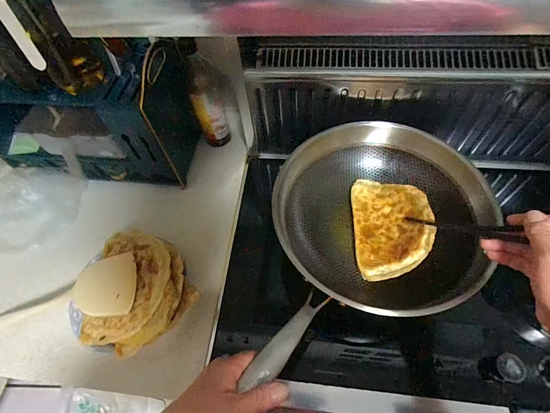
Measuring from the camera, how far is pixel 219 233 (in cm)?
64.2

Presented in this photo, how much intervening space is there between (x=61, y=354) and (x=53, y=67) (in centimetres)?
48.7

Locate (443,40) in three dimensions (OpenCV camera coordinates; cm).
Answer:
(28.0, -27.6, 52.4)

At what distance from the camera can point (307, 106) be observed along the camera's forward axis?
597 mm

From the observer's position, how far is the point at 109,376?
0.51m

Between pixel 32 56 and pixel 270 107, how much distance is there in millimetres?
369

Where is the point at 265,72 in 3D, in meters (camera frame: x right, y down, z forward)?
(-0.017, -0.235, 0.553)

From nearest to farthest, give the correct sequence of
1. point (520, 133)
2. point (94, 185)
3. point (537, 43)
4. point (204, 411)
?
1. point (204, 411)
2. point (537, 43)
3. point (520, 133)
4. point (94, 185)

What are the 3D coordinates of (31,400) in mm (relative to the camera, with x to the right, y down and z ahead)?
(-482, 384, 625)

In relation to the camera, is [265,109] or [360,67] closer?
[360,67]

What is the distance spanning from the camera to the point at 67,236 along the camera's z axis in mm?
663

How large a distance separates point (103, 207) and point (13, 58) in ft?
1.00

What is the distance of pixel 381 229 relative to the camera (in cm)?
53.1

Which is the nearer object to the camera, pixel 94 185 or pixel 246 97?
pixel 246 97

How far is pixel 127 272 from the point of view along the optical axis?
0.50m

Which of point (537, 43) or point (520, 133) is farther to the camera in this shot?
point (520, 133)

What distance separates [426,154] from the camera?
1.782 ft

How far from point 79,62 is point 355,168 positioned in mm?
527

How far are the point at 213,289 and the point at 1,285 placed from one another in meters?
0.42

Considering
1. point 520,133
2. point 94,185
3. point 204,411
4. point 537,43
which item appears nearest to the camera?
point 204,411

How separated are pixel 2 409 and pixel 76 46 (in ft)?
2.15

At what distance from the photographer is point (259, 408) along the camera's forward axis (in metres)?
0.31

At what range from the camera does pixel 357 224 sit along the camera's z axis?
0.55 m
